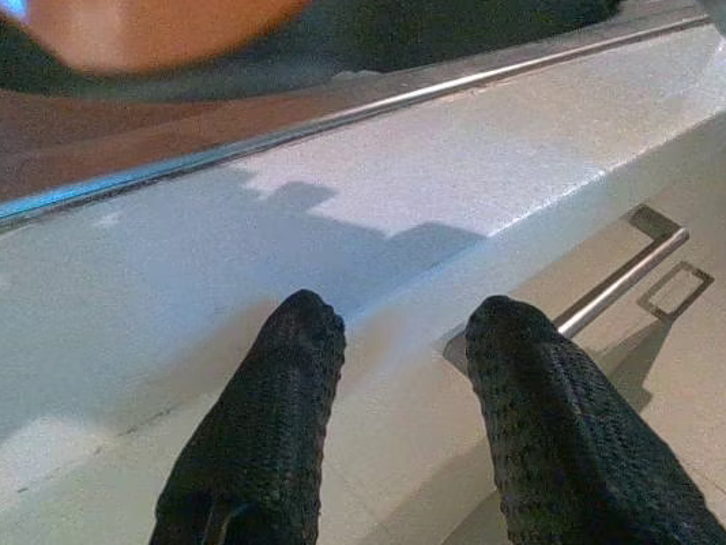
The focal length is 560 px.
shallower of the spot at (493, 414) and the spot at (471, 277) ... the spot at (493, 414)
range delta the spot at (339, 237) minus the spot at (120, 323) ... 3.1 cm
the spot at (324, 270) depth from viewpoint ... 12.8 cm
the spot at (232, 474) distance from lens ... 6.1 cm
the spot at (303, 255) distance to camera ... 12.9 cm
